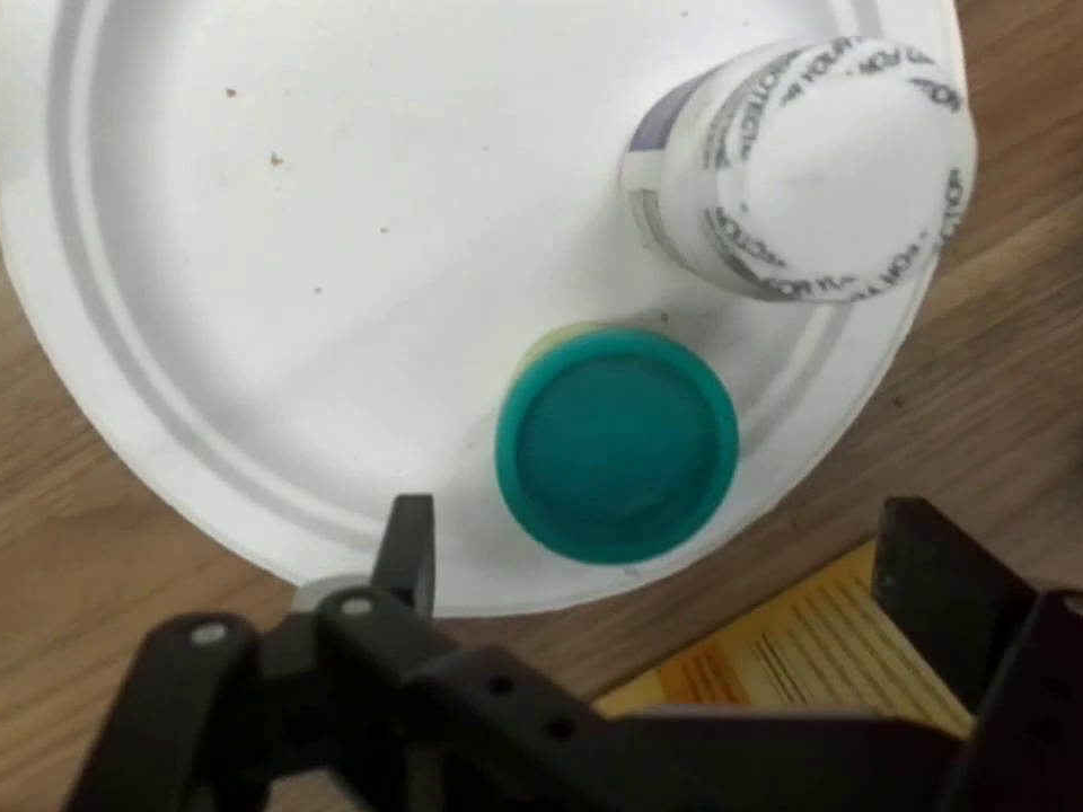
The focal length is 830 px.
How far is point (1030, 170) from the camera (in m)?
0.211
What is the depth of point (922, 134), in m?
0.124
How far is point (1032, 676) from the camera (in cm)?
9.3
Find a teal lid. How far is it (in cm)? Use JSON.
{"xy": [616, 444], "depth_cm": 17.2}
